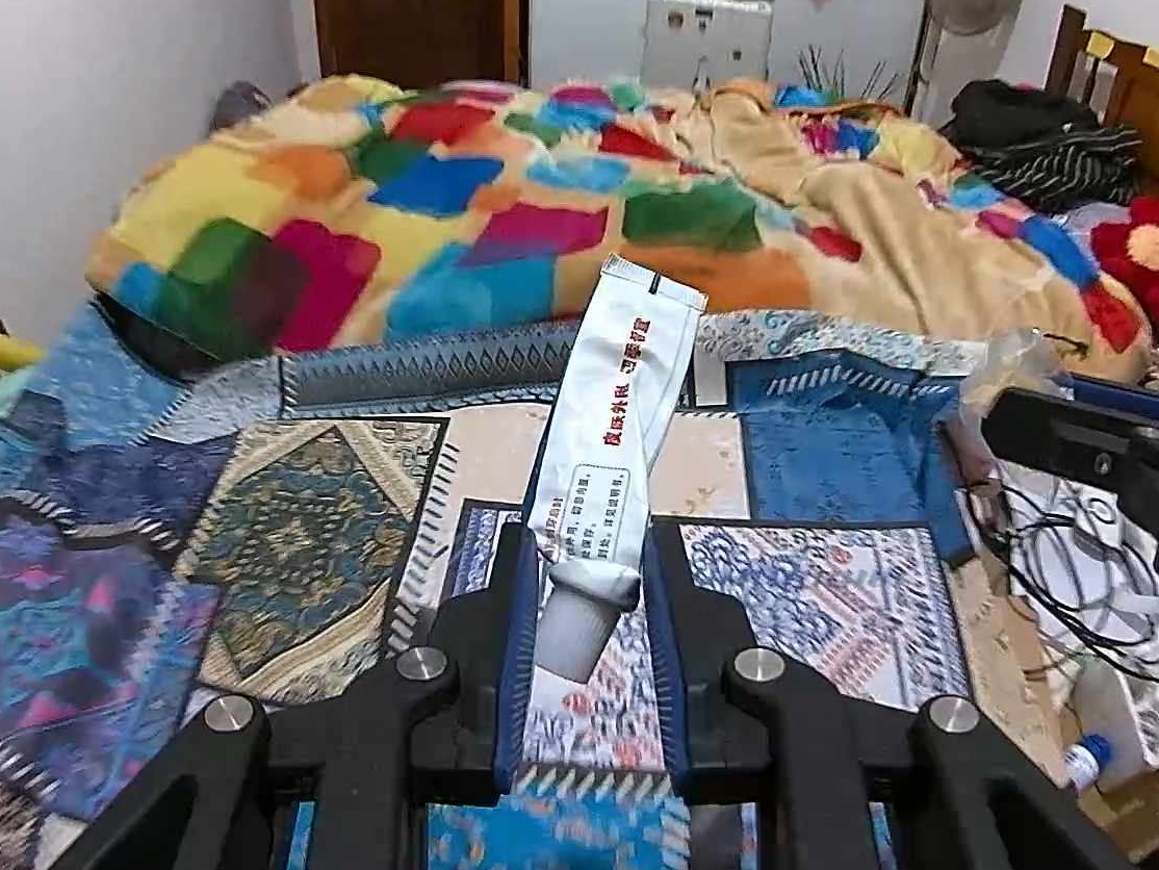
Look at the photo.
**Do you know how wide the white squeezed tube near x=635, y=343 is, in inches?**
0.8 inches

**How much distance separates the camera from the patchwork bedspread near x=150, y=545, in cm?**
34.4 centimeters

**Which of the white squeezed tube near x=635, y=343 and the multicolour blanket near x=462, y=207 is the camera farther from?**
the multicolour blanket

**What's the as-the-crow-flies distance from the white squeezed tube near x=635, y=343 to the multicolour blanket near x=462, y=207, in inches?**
23.7 inches

